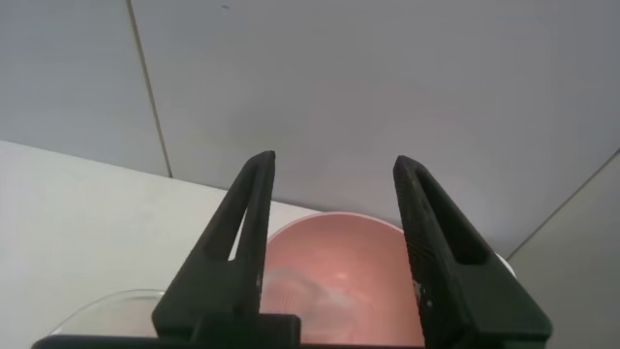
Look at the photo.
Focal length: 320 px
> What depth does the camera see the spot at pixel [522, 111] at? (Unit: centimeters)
24.2 cm or so.
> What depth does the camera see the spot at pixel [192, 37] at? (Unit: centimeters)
24.5 cm or so.
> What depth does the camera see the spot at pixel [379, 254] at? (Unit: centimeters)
25.3 cm or so.
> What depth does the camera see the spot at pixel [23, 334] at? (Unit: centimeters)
23.3 cm or so.
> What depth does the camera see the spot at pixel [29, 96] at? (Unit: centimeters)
31.5 cm or so.
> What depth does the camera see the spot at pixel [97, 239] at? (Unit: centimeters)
29.6 cm or so.
